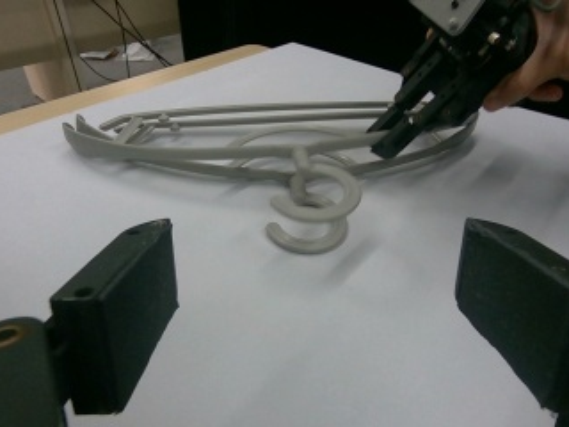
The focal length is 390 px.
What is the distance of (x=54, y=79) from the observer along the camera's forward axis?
5.367 feet

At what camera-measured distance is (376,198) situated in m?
0.335

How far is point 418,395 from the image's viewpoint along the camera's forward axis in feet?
0.662

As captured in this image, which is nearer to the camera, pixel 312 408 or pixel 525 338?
pixel 525 338

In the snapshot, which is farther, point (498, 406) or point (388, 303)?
point (388, 303)

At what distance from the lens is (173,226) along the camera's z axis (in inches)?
11.64

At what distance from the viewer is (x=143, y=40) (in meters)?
1.627

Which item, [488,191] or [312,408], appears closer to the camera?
[312,408]

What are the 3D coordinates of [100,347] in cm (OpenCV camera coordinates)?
(-3.2, 2.3, 6.7)

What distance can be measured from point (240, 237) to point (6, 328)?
227 mm

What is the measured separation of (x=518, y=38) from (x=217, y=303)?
0.884 ft

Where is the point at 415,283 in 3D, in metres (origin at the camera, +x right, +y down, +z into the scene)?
(0.089, 0.048, 0.262)

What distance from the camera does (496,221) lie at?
0.319m

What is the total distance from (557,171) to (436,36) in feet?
0.660

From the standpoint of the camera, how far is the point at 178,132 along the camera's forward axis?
16.09 inches

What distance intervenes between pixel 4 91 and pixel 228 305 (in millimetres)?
2226

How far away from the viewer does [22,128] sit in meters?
0.401

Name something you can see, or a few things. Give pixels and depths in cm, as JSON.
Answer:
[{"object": "curled hooks", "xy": [310, 209], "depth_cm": 30.3}]
